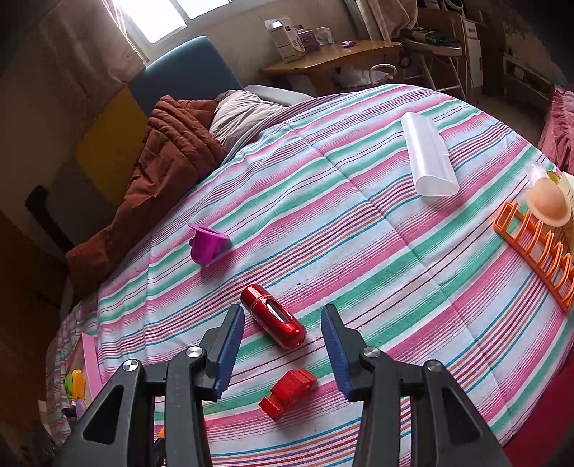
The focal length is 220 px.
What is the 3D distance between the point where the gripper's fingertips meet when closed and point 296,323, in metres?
0.05

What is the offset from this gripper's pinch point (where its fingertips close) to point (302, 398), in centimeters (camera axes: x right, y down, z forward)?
(1.5, 8.2, 1.9)

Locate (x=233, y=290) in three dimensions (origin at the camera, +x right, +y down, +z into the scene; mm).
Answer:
(-53, 43, 234)

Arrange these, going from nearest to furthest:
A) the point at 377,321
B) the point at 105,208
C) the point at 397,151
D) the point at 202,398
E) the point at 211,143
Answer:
the point at 202,398, the point at 377,321, the point at 397,151, the point at 211,143, the point at 105,208

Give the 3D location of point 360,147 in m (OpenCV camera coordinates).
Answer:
(0.111, -0.147, 0.275)

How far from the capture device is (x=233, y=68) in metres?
0.79

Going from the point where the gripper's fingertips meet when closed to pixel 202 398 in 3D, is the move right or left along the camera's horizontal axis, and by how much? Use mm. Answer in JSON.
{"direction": "left", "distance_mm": 30}

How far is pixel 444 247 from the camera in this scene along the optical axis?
163 mm

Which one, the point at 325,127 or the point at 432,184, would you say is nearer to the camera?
the point at 432,184

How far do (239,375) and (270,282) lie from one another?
0.10 meters

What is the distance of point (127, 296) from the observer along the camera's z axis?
309 millimetres

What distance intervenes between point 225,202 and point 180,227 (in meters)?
0.09

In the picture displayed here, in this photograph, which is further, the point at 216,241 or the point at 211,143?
the point at 211,143

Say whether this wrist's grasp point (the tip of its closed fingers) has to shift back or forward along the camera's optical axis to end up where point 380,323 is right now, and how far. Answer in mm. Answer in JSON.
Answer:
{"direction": "forward", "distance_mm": 29}

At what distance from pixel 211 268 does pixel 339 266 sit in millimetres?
158

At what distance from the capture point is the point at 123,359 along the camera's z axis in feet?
0.79

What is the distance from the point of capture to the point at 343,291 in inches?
7.37

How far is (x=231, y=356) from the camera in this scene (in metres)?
0.09

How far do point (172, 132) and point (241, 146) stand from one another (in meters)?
0.17

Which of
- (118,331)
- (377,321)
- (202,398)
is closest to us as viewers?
(202,398)

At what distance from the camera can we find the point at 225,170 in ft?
1.20

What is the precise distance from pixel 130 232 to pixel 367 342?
1.428 feet

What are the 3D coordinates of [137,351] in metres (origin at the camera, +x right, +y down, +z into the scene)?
(-0.208, 0.145, 0.242)

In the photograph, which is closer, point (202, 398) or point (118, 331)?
point (202, 398)

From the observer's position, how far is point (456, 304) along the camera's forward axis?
0.442 feet

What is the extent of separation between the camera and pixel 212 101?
19.87 inches

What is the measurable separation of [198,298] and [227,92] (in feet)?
2.55
